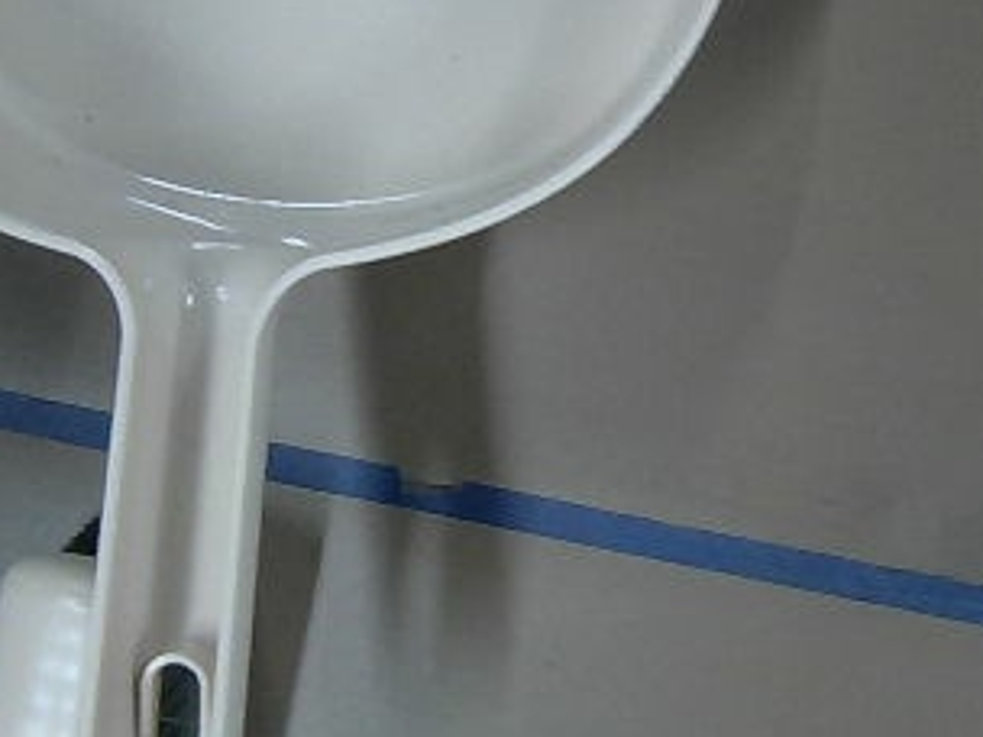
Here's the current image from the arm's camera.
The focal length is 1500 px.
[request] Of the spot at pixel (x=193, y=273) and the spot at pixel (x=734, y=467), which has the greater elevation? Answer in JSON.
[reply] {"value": "spot at pixel (x=193, y=273)"}
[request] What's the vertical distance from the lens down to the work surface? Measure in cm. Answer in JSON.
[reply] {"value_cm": 33.7}
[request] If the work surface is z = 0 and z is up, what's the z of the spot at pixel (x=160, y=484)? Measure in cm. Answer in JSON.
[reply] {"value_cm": 6.7}
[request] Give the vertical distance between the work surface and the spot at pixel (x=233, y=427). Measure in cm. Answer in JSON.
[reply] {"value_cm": 6.4}
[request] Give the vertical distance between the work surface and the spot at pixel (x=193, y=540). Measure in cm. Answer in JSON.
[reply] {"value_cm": 6.7}
